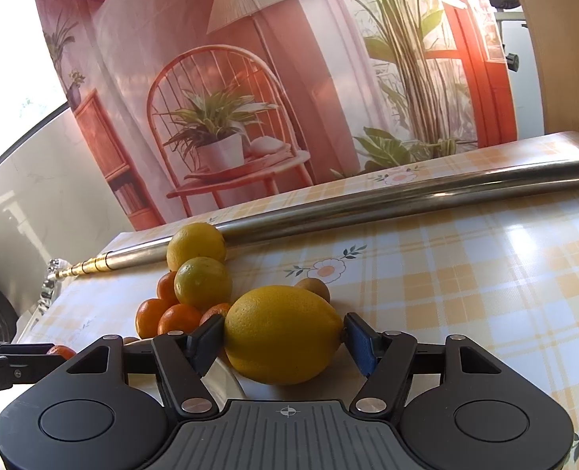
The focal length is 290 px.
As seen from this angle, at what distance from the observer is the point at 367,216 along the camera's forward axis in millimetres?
253

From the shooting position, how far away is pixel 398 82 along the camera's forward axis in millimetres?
517

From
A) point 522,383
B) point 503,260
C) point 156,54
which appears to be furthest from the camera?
point 156,54

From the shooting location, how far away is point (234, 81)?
0.614 m

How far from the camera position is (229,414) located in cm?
5.3

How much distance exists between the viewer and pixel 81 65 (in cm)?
65.6

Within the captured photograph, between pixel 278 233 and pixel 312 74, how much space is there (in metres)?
0.446

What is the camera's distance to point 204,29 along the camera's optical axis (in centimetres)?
54.5

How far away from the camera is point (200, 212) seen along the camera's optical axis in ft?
2.882

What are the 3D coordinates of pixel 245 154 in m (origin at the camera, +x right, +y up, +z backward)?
(-0.110, 0.203, -0.722)

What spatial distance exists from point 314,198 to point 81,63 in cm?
91.1

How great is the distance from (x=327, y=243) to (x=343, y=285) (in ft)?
0.198

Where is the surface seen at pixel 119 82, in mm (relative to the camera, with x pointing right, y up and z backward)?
(-486, 449, -670)

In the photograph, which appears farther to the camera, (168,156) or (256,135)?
(168,156)

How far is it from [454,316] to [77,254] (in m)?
1.476

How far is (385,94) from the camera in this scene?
543 mm

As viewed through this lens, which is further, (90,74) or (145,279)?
(90,74)
